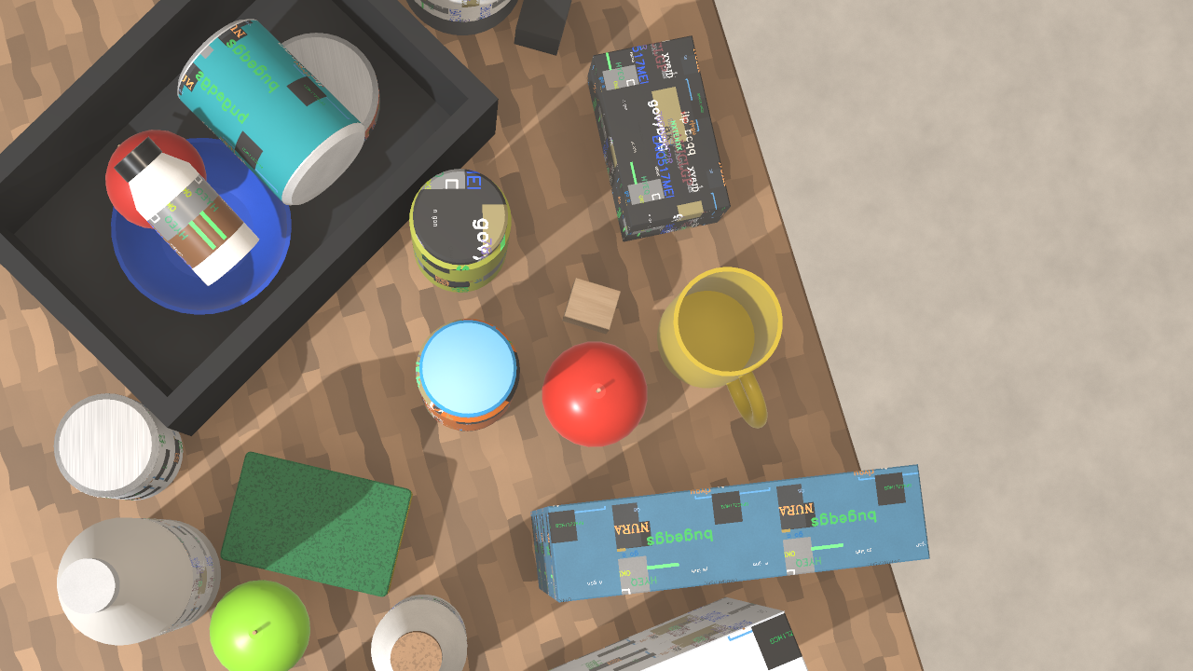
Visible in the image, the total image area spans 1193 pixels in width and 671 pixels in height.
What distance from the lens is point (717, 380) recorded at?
138.9 cm

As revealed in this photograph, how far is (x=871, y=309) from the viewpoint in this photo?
2406 mm

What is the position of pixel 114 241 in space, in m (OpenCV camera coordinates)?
(-0.327, -0.064, 1.403)

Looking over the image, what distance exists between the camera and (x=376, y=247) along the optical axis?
143.3 centimetres

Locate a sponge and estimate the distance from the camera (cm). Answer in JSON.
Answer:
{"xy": [316, 524], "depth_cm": 139.3}

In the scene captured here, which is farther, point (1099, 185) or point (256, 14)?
point (1099, 185)

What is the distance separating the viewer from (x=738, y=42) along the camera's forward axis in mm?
2426

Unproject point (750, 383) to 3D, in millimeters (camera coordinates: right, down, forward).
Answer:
(102, 32, 1363)

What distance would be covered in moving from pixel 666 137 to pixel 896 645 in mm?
390

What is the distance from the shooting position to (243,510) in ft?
4.561

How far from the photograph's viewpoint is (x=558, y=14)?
1.431 m

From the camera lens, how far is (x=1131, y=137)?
244.6cm

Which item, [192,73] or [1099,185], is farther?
[1099,185]

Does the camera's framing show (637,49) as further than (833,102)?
No

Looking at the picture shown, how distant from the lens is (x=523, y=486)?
4.740 feet

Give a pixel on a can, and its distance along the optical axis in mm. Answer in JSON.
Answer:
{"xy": [270, 111], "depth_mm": 1342}

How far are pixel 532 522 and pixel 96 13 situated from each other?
0.471 meters

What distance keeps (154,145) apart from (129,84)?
0.077m

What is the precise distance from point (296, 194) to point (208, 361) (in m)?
0.128
